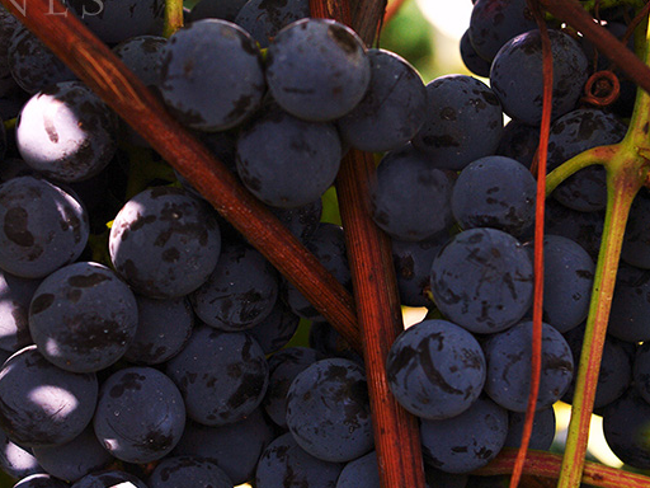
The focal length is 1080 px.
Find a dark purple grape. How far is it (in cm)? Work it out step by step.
Position in the image: (165, 243)
Endpoints: (163, 298), (166, 187)
Apparent size = √((166 - 163)² + (298 - 187)²) = 111 px
Actual size ≈ 1.7 cm
Depth = focal length × actual size / apparent size = 1080 × 1.7 / 111 = 16.5 cm
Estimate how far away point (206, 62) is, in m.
0.15
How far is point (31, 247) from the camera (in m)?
0.17
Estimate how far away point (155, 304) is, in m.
0.17
